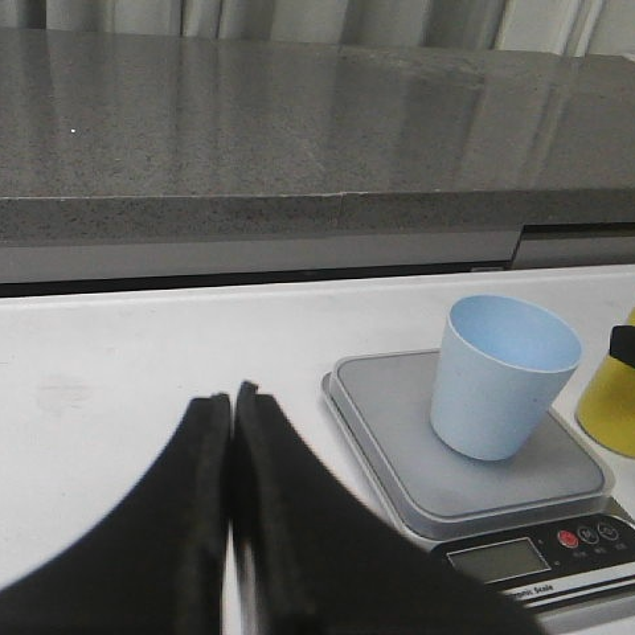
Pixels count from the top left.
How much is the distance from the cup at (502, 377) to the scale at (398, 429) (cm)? 8.8 cm.
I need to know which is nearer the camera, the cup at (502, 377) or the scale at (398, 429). The cup.
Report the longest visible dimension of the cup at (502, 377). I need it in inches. 3.9 in.
